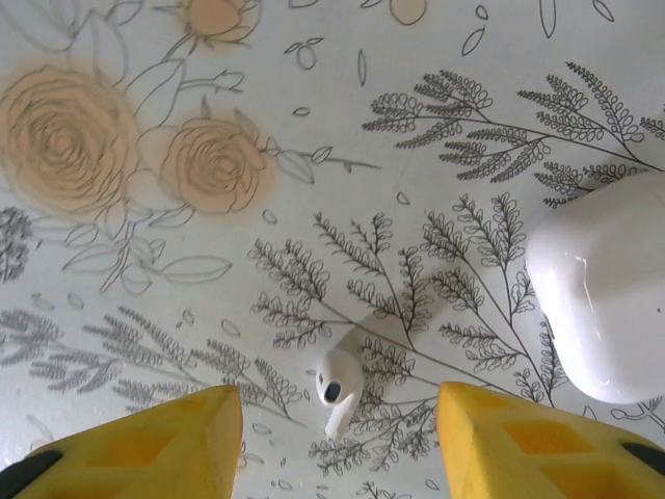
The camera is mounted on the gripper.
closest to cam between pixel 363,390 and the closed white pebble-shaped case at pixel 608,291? The closed white pebble-shaped case at pixel 608,291.
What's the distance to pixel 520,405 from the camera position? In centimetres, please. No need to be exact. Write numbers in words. Eight centimetres.
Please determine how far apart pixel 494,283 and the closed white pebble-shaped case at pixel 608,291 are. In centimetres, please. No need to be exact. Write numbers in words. Three centimetres.
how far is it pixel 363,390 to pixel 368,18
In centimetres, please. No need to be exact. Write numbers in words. Ten centimetres.
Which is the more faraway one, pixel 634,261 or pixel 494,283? Pixel 494,283.
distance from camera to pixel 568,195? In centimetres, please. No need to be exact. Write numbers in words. Eleven centimetres.
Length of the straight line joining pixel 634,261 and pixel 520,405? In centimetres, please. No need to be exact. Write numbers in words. Five centimetres.
